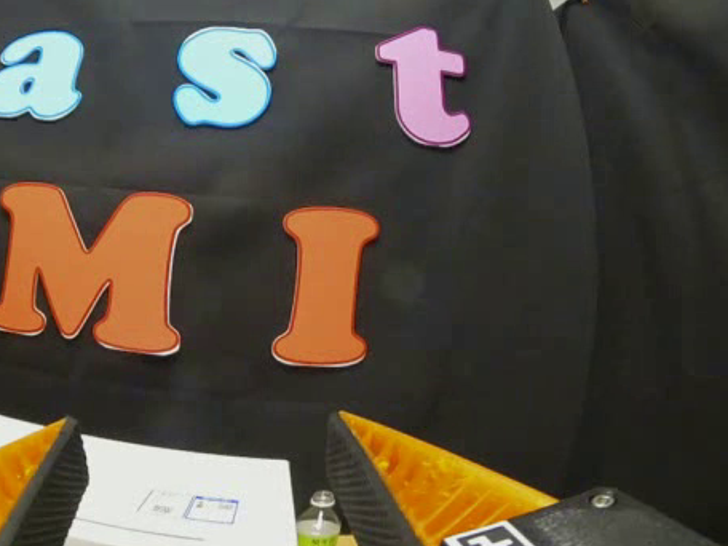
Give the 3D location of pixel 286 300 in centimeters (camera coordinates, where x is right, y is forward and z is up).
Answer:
(-12.2, 81.3, -5.2)

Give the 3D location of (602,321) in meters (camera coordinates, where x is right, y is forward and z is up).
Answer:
(0.464, 0.891, -0.119)

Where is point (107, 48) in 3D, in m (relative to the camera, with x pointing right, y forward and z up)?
(-0.459, 0.771, 0.474)

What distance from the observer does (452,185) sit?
0.901 m

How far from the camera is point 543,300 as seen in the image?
90.7 centimetres

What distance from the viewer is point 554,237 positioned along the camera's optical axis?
925mm

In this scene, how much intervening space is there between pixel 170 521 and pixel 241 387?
40.5 centimetres

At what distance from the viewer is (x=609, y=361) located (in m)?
0.857

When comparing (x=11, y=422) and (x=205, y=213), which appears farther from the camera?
(x=205, y=213)

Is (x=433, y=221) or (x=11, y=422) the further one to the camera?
(x=433, y=221)

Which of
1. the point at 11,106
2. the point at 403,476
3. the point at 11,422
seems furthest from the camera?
the point at 11,106

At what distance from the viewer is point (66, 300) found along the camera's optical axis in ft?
2.375

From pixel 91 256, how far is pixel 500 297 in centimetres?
70.8

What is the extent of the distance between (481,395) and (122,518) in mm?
650

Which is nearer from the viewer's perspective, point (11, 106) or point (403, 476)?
point (403, 476)

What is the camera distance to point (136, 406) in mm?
744

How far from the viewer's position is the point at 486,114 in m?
0.933

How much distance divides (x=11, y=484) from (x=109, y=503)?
37.5 cm

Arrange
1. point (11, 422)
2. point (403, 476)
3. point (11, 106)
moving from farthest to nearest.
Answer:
point (11, 106) → point (11, 422) → point (403, 476)

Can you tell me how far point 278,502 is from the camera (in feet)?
1.564

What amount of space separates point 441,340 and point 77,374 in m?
0.610

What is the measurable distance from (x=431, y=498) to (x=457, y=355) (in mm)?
782

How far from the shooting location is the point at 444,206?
893 millimetres
